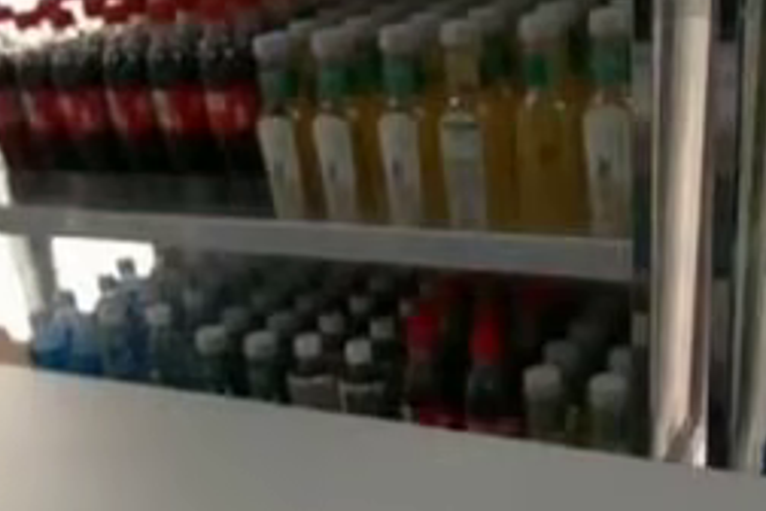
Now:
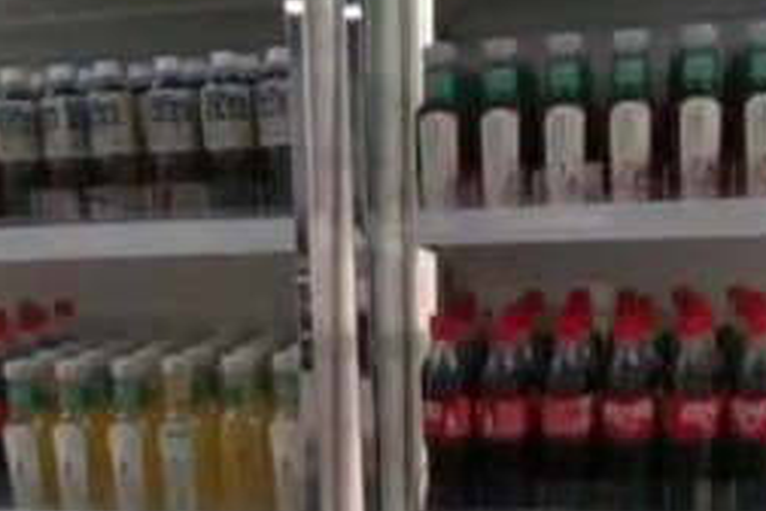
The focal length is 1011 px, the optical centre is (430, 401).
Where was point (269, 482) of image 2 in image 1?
[580, 190]
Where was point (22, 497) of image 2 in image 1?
[283, 206]
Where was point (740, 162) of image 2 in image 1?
out of view
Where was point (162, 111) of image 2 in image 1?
out of view
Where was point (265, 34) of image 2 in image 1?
out of view
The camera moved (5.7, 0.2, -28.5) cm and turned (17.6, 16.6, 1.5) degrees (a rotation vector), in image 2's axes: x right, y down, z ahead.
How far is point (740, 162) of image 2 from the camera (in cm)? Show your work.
Match in image 1: out of view, so can't triangulate
Estimated depth ~ 113.7 cm
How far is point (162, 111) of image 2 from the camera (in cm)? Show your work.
Match in image 1: out of view, so can't triangulate
Estimated depth ~ 124.6 cm
